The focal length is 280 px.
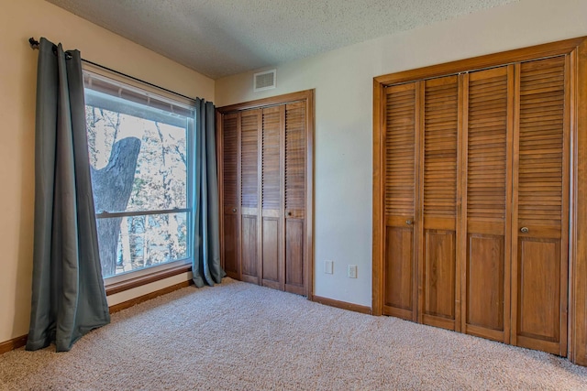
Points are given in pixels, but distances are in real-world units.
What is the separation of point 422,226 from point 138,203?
8.58 feet

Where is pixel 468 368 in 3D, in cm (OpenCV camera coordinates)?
(108, 107, 176)

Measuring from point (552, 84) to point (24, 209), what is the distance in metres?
3.73

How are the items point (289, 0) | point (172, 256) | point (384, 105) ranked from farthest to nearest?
point (172, 256) → point (384, 105) → point (289, 0)

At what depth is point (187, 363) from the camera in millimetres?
1812

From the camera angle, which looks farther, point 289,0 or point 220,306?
point 220,306

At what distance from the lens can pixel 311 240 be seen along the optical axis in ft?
9.31

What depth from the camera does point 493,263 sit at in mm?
2107

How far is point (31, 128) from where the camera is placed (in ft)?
6.58

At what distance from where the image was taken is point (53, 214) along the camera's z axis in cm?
204

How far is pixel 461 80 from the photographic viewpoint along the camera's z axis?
2184 millimetres

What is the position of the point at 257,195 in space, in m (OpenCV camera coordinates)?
(-0.42, 0.00, 3.26)

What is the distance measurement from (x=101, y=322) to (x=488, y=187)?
3154 mm

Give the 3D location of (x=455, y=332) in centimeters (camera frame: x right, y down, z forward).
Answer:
(125, 106, 220)

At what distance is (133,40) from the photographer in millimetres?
2609

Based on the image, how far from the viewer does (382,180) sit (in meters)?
2.48

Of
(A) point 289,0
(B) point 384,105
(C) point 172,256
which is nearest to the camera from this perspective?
(A) point 289,0

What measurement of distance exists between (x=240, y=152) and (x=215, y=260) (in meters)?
1.30

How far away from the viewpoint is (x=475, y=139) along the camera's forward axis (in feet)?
7.06

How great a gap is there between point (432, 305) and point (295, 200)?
61.0 inches

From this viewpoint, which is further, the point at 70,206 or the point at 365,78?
the point at 365,78

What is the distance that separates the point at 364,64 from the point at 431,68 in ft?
1.86

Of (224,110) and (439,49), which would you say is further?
(224,110)
